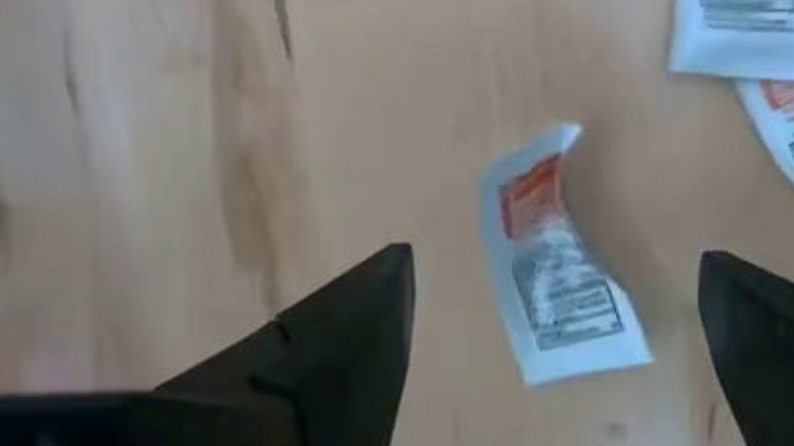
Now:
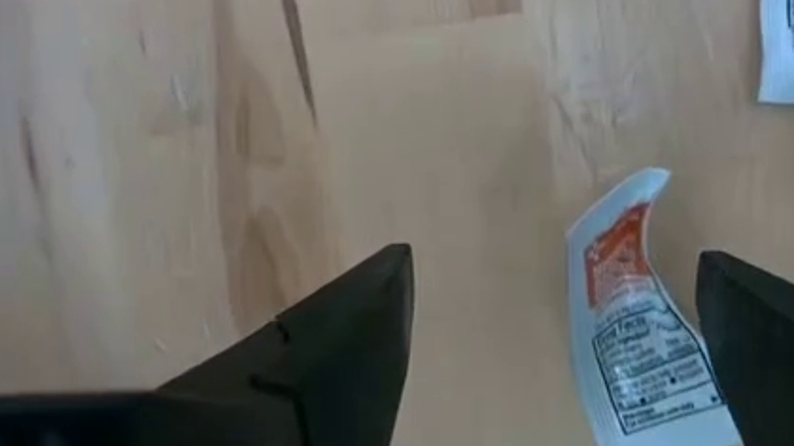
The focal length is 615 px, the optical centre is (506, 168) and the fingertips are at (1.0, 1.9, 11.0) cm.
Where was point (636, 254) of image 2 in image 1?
[552, 196]
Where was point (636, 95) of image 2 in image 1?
[561, 56]
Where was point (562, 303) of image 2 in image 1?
[480, 230]
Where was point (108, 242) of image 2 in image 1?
[129, 157]
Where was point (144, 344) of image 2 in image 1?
[157, 242]
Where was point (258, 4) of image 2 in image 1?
out of view
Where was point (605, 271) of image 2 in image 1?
[523, 209]
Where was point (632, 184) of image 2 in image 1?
[548, 136]
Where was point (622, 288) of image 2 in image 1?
[541, 225]
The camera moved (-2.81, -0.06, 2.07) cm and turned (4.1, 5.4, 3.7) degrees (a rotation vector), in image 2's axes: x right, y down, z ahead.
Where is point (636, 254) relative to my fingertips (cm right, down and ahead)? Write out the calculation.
Same point in image 1: (552, 196)
Lens distortion: small
Corrected for the turn = (552, 196) rotated by (-4.1, -5.4, -3.7) degrees = (497, 239)
Parallax in x = 497 - 636 = -139 px
Pixels from centre = 497 - 506 = -9 px
Depth = (focal length * move right - pixels from centre * move ahead) / parallax = (615 * (-2.81) - (-9) * 2.07) / (-139) = (-1728.15 - (-18.63)) / (-139) = -1709.52 / (-139) = 12.3 cm
Right of the camera = (x - centre x) * depth / focal length = (636 - 506) * 12.3 / 615 = 2.6 cm
Down from the camera = (y - centre y) * depth / focal length = (254 - 168) * 12.3 / 615 = 1.7 cm
From the fingertips = (right, down, depth) - fingertips = (2.6, 1.7, 12.3) - (1.0, 1.9, 11.0) = (1.6, -0.2, 1.3) cm
Between the fingers? maybe
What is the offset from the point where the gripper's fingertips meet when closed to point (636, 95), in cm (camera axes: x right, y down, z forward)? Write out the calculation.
Same point in image 1: (561, 56)
Lens distortion: small
Corrected for the turn = (561, 56) rotated by (-4.1, -5.4, -3.7) degrees = (497, 100)
Parallax in x = 497 - 636 = -139 px
Pixels from centre = 497 - 506 = -9 px
Depth = (focal length * move right - pixels from centre * move ahead) / parallax = (615 * (-2.81) - (-9) * 2.07) / (-139) = (-1728.15 - (-18.63)) / (-139) = -1709.52 / (-139) = 12.3 cm
Right of the camera = (x - centre x) * depth / focal length = (636 - 506) * 12.3 / 615 = 2.6 cm
Down from the camera = (y - centre y) * depth / focal length = (95 - 168) * 12.3 / 615 = -1.5 cm
From the fingertips = (right, down, depth) - fingertips = (2.6, -1.5, 12.3) - (1.0, 1.9, 11.0) = (1.6, -3.4, 1.3) cm
Between the fingers? no
